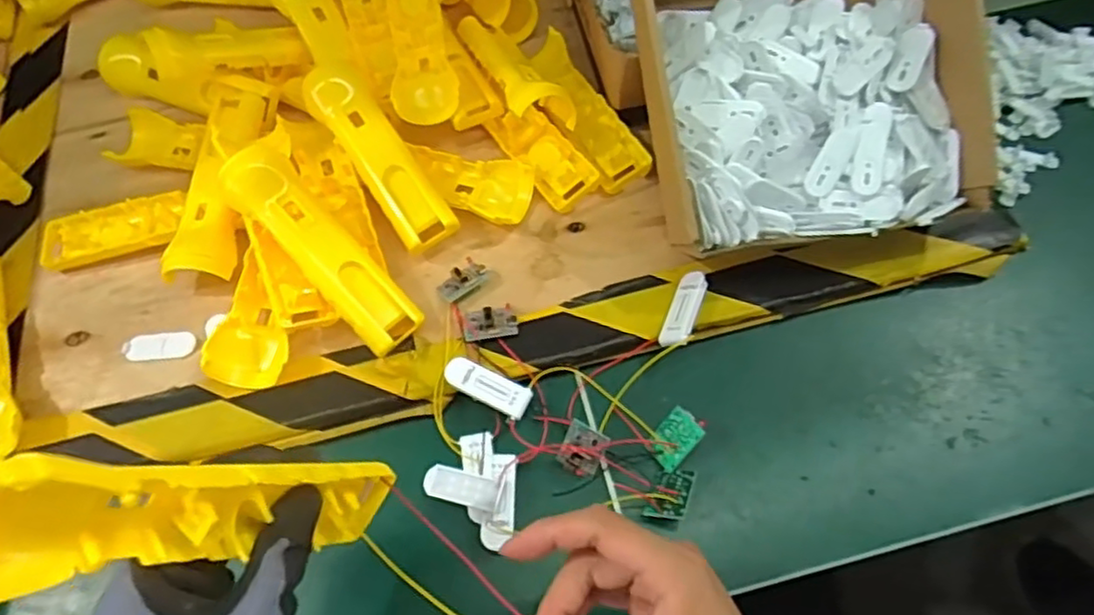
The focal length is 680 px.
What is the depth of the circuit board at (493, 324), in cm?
46.6
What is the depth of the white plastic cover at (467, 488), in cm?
42.5
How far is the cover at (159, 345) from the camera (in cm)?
48.0
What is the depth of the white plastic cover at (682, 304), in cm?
46.0
